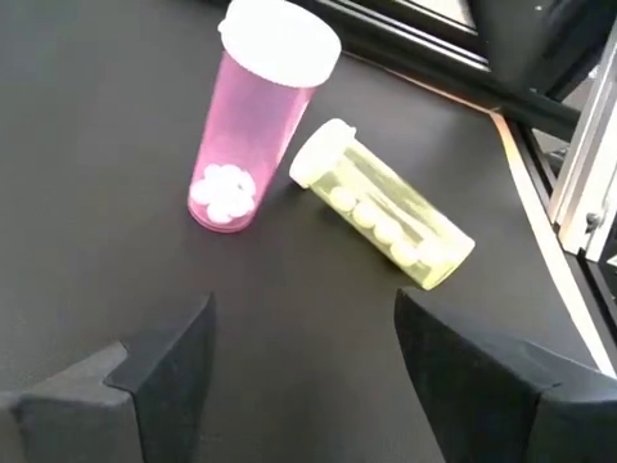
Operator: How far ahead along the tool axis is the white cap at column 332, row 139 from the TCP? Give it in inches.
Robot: 1.9 in from the fingertips.
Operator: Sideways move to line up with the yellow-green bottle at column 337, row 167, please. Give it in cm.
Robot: Should be 1.4 cm to the right.
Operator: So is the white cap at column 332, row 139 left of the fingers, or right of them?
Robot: Easy: right.
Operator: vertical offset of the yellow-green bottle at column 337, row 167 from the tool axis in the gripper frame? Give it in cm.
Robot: You'd move 2.9 cm up.
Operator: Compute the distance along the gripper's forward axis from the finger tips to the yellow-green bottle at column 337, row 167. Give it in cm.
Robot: Roughly 4.5 cm.
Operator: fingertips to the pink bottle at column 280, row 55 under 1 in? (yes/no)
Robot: no
